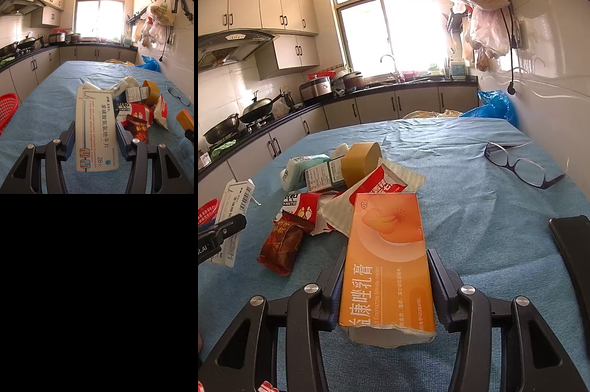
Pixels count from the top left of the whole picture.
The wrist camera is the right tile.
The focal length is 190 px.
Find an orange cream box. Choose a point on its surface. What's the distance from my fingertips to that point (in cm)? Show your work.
Where the fingertips would meet: pixel (389, 255), depth ≈ 12.9 cm
Orange cream box: pixel (388, 262), depth ≈ 9.9 cm
Forward = object depth - fingertip depth = 9.9 - 12.9 = -3.0 cm
Right of the fingertips ≈ 0.0 cm
Down from the fingertips ≈ -0.4 cm
Total distance = √(forward² + right² + down²) = √((-3.0)² + 0.0² + (-0.4)²) = 3.0 cm
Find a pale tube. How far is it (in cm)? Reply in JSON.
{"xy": [295, 173], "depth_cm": 23.9}
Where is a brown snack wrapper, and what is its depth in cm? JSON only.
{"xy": [283, 248], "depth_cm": 16.9}
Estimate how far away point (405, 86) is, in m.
1.391
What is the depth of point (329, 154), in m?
0.426
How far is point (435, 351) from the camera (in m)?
0.095
